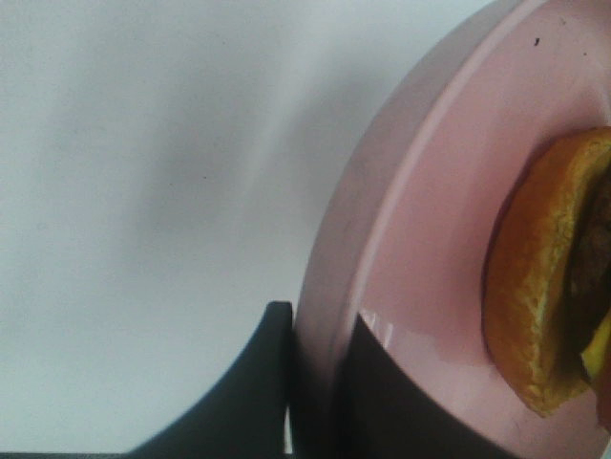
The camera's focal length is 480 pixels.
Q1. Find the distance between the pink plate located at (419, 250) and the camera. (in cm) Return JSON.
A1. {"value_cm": 14.3}

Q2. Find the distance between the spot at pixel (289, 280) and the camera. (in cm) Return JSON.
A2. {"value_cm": 24.2}

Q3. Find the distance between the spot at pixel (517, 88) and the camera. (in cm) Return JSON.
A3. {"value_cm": 14.8}

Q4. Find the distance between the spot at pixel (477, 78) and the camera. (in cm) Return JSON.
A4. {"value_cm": 13.5}

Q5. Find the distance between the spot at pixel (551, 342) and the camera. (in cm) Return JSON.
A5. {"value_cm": 15.4}

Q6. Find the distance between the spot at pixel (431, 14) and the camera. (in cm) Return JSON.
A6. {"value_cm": 27.2}

